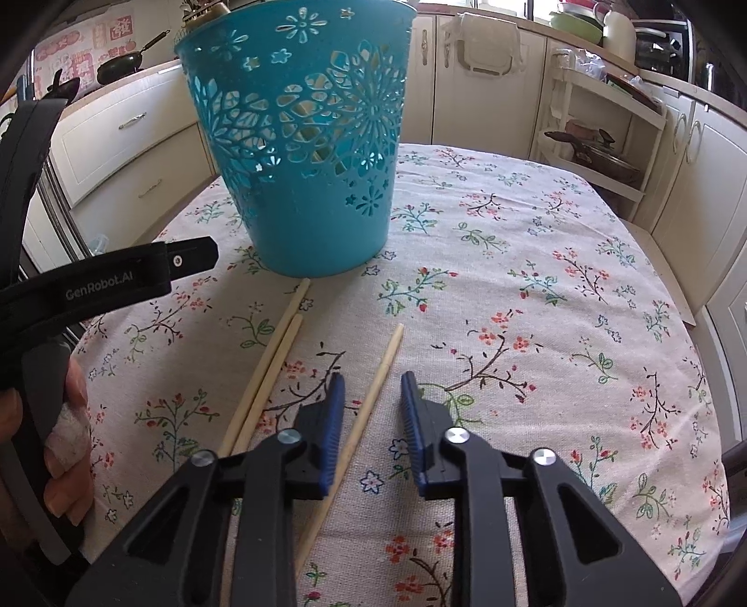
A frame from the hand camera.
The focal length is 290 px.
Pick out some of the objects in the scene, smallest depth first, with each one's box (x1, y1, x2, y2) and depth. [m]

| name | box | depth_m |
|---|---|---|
| wooden chopstick | [232, 314, 303, 454] | 0.110 |
| wooden chopstick | [218, 278, 310, 458] | 0.116 |
| white kitchen cabinet | [433, 16, 547, 158] | 0.754 |

